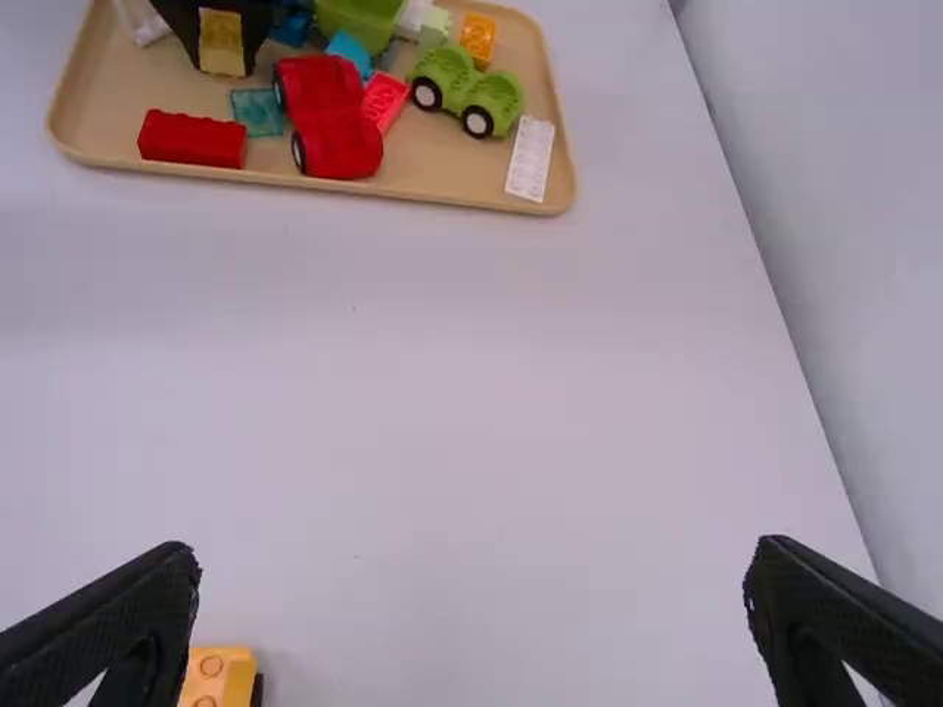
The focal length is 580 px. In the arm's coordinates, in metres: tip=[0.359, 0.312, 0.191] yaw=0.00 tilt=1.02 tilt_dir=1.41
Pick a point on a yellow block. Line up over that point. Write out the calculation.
Yellow block: at (221, 670)
Spot straight below the gripper: (360, 661)
Error right in the picture ≈ -0.061 m
Error up in the picture ≈ -0.006 m
Picture right, in the arm's axes = (cos(yaw), sin(yaw)) = (cos(0.00), sin(0.00)) = (1.000, 0.000)
Picture up, in the arm's axes = (-sin(yaw), cos(yaw)) = (0.000, 1.000)
Move = error right × picture right + error up × picture up = -0.061 × (1.000, 0.000) + (-0.006) × (0.000, 1.000) = (-0.061, -0.006) m
New position = tip + move = (0.359, 0.312) + (-0.061, -0.006) = (0.298, 0.306) m
Length of the move = √((-0.061)² + (-0.006)²) = 0.061 m
Lined up to begin with (within 0.02 m)? 0.061 ≥ 0.02, so no
